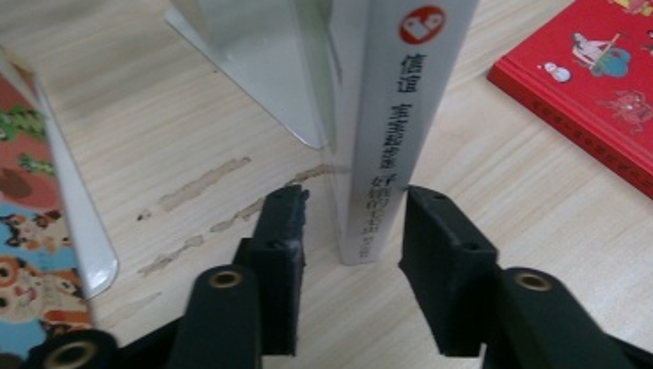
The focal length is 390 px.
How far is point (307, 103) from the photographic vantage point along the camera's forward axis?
7.80 inches

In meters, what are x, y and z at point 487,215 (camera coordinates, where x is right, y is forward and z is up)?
(0.071, 0.172, -0.014)

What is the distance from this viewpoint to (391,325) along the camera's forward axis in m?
0.149

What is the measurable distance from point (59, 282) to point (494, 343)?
0.147 meters

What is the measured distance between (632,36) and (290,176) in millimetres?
201

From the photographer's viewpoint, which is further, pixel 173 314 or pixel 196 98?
pixel 196 98

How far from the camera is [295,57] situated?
213mm

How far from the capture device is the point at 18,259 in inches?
5.08

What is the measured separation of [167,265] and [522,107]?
18.7 centimetres

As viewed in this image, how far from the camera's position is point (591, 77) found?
197 millimetres

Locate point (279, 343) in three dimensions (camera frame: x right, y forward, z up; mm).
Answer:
(-10, 79, -33)

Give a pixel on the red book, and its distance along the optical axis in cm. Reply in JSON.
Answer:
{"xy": [629, 77], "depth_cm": 19.7}

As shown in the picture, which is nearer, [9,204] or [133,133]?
[9,204]

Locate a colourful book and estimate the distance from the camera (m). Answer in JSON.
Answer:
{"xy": [0, 199], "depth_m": 0.137}

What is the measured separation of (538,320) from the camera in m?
0.060

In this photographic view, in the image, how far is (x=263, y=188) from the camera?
0.575 ft

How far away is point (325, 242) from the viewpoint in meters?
0.164

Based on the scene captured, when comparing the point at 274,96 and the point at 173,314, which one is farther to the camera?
the point at 274,96
